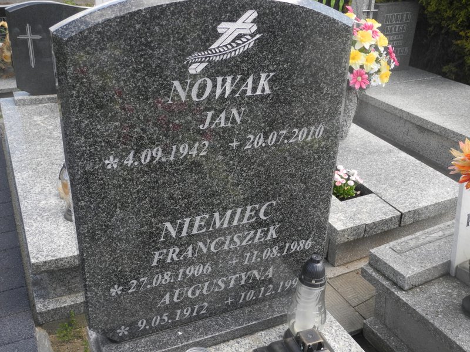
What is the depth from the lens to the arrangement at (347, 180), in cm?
250.0
